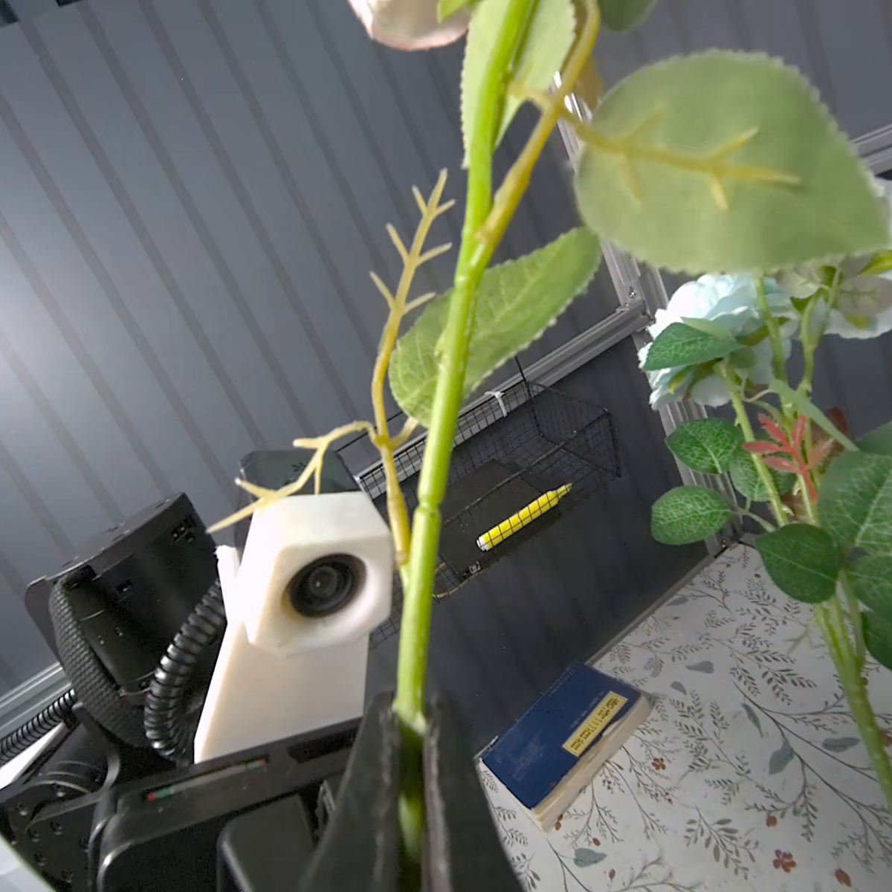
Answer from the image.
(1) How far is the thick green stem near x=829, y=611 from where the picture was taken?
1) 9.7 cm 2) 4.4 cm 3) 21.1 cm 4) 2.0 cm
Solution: 3
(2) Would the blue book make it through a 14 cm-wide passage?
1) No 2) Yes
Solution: 2
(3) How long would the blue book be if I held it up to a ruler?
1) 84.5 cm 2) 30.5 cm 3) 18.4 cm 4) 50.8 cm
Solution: 3
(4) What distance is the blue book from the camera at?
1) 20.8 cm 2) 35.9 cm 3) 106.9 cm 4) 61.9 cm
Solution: 4
